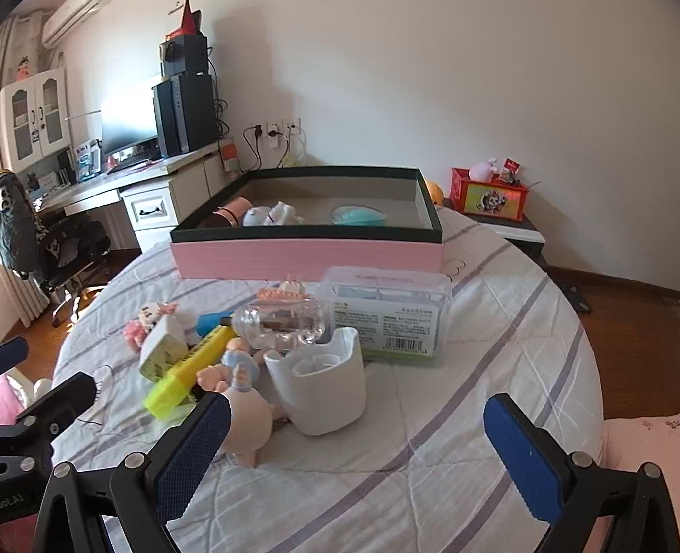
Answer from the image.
1. Point to the red box, then give the depth in inches. Not visible? Then just say "n/a".
column 489, row 199, 46.5 in
2. 10 in: is point column 582, row 397 farther than that from the camera? True or false?
false
3. quick check: point column 610, row 259 or the white cup-like holder near column 319, row 387 closer to cam? Not visible? Then just say "n/a".
the white cup-like holder near column 319, row 387
4. Camera-to-point column 188, row 483 range?
2.6 in
